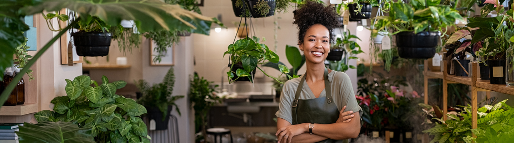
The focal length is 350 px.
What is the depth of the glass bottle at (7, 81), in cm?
193.7
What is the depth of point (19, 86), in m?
2.004
